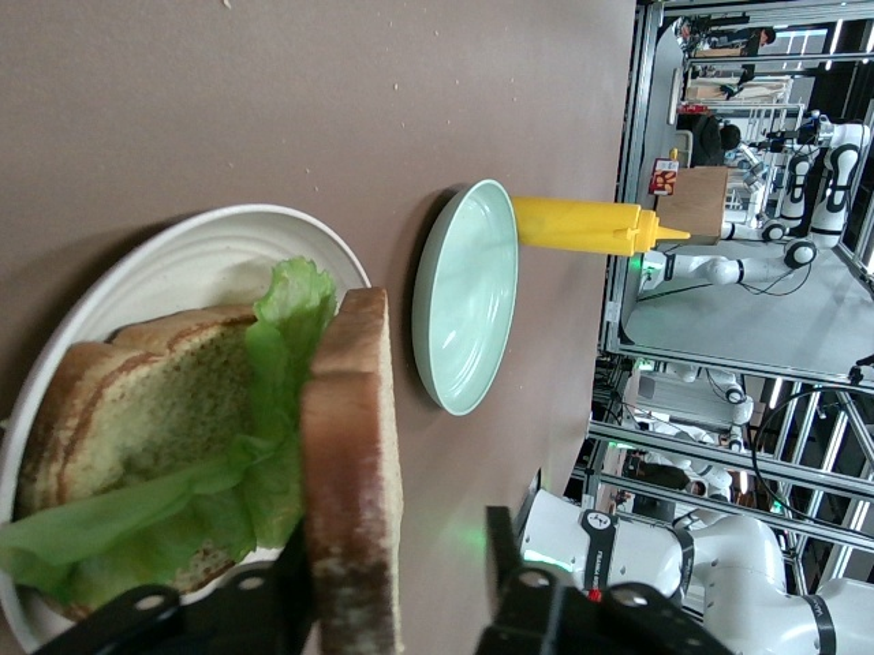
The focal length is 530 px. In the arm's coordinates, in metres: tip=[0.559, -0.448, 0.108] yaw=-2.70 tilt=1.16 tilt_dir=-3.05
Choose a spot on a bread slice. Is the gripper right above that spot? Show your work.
Bread slice: at (142, 396)
Going straight down, the gripper lands at: (208, 465)
Gap right in the picture ≈ -0.011 m
Gap up in the picture ≈ 0.033 m
Picture right, in the arm's axes = (cos(yaw), sin(yaw)) = (cos(-2.70), sin(-2.70)) = (-0.904, -0.427)
Picture up, in the arm's axes = (-sin(yaw), cos(yaw)) = (0.427, -0.904)
Move = gap right × picture right + gap up × picture up = -0.011 × (-0.904, -0.427) + 0.033 × (0.427, -0.904) = (0.024, -0.025) m
New position = tip + move = (0.559, -0.448) + (0.024, -0.025) = (0.583, -0.473) m
Distance to move = √(0.024² + (-0.025)²) = 0.035 m
Lined up (within 0.02 m)? 0.035 ≥ 0.02, so no
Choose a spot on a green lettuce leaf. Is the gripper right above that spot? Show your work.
Green lettuce leaf: at (266, 411)
Going straight down, the gripper lands at: (208, 465)
Gap right in the picture ≈ 0.027 m
Gap up in the picture ≈ 0.010 m
Picture right, in the arm's axes = (cos(yaw), sin(yaw)) = (cos(-2.70), sin(-2.70)) = (-0.904, -0.427)
Picture up, in the arm's axes = (-sin(yaw), cos(yaw)) = (0.427, -0.904)
Move = gap right × picture right + gap up × picture up = 0.027 × (-0.904, -0.427) + 0.010 × (0.427, -0.904) = (-0.020, -0.021) m
New position = tip + move = (0.559, -0.448) + (-0.020, -0.021) = (0.539, -0.469) m
Distance to move = √((-0.020)² + (-0.021)²) = 0.029 m
Lined up (within 0.02 m)? 0.029 ≥ 0.02, so no
